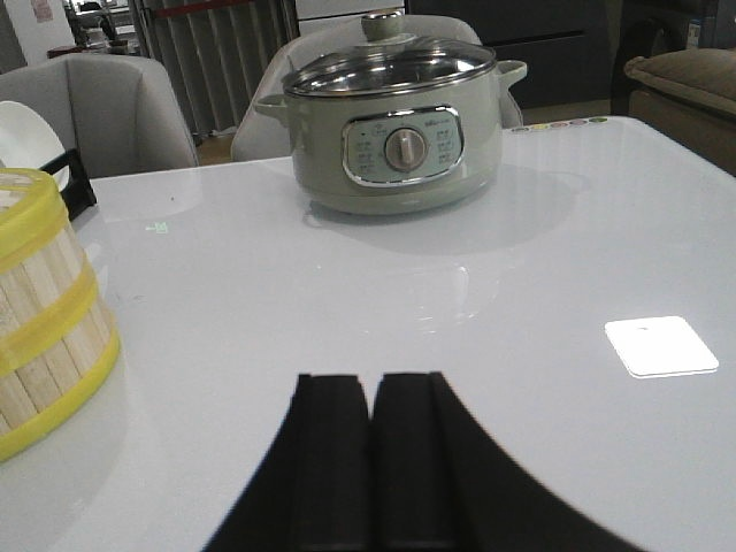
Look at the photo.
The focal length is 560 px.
Query: i need the depth for pixel [464, 270]
Give it in cm. Reply in plain English.
Result: The range from the camera to pixel [464, 270] is 49.3 cm.
Query: What distance separates pixel [461, 488] from the camera, in cm? Reply in plain English.
Result: By my estimate, pixel [461, 488] is 7.9 cm from the camera.
Query: Does pixel [282, 165] lie farther from the camera than pixel [317, 275]? Answer yes or no.
Result: yes
Query: the depth at pixel [46, 496], in cm? Reply in plain English.
Result: Relative to the camera, pixel [46, 496] sits at a depth of 33.1 cm.
Query: Distance of pixel [234, 323] from camera < 90 cm? Answer yes or no.
Result: yes
Query: Estimate the distance that separates pixel [477, 176] and pixel [46, 496]. Give it in cm. Reply in plain English.
Result: Measured in 3D, the distance from pixel [477, 176] to pixel [46, 496] is 46.1 cm.
Query: How far off is pixel [461, 488] from pixel [464, 270], in cm? Reply in plain English.
Result: The vector from pixel [464, 270] to pixel [461, 488] has a length of 42.1 cm.
Query: Please verify whether the lens is less than 100 cm from pixel [477, 176]. Answer yes or no.
Result: yes
